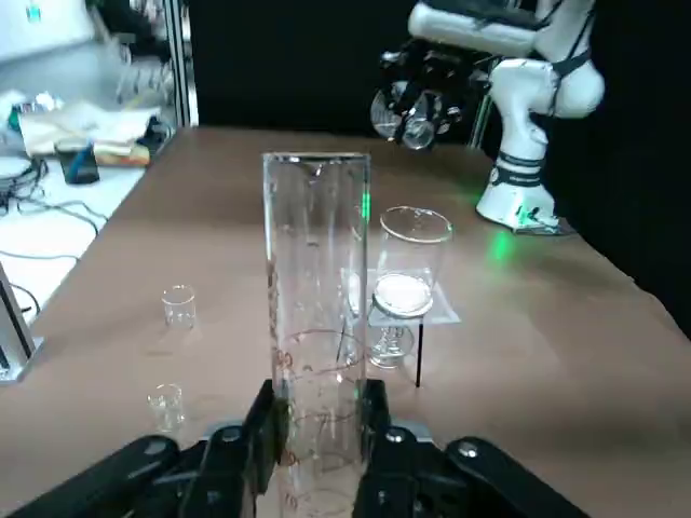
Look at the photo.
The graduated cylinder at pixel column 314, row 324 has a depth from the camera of 115 millimetres.
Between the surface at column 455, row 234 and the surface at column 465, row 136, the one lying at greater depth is the surface at column 465, row 136.
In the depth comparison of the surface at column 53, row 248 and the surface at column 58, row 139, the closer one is the surface at column 53, row 248.
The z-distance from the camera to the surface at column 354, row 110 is 1626 millimetres.
